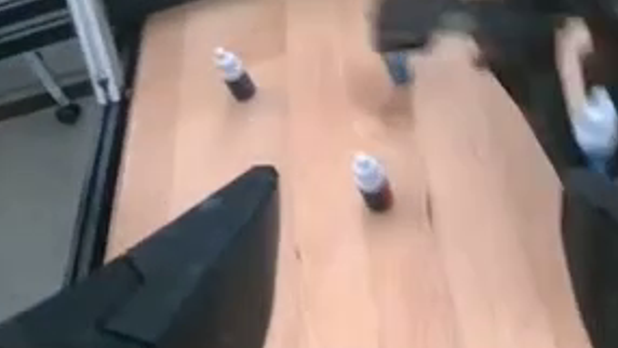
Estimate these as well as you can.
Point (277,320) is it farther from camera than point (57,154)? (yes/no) no
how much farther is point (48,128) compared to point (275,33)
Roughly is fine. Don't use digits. one thousand four hundred forty millimetres
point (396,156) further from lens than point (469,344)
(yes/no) yes
